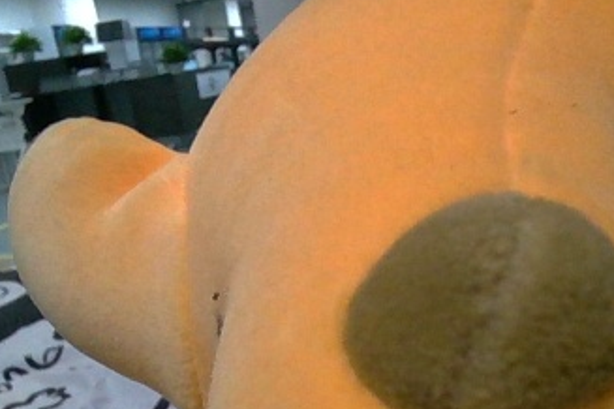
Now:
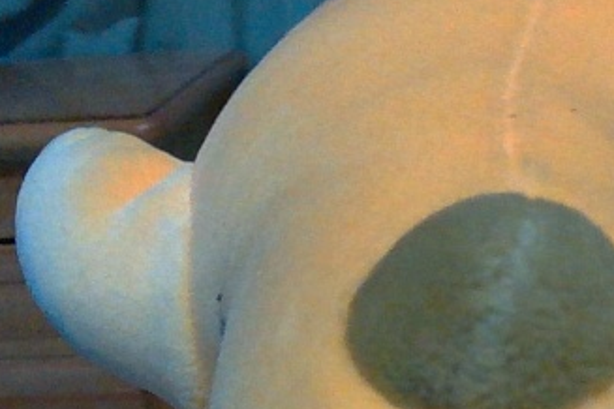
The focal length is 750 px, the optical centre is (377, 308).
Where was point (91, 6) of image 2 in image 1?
hidden
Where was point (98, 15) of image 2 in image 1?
hidden
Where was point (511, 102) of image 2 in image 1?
moved
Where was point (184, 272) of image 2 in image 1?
moved
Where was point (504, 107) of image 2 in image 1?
moved
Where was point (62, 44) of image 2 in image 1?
hidden
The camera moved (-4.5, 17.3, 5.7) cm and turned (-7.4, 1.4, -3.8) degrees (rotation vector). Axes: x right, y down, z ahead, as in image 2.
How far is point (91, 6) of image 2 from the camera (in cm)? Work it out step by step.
Match in image 1: hidden, so can't triangulate
Estimated depth ≈ 81.8 cm
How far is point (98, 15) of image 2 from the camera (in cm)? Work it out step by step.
Match in image 1: hidden, so can't triangulate
Estimated depth ≈ 82.4 cm
